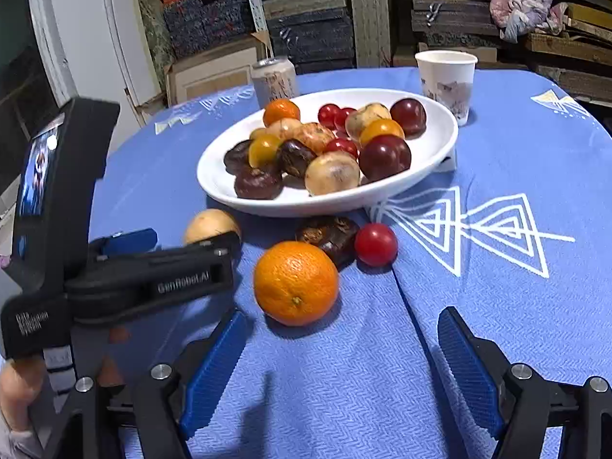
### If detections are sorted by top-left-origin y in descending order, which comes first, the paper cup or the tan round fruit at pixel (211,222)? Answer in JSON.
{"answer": "the tan round fruit"}

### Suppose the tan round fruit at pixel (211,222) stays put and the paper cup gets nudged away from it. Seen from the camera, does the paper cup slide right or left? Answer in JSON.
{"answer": "right"}

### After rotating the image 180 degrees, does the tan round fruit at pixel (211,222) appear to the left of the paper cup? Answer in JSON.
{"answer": "no"}

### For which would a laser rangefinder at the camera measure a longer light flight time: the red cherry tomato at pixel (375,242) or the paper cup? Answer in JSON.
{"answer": "the paper cup"}

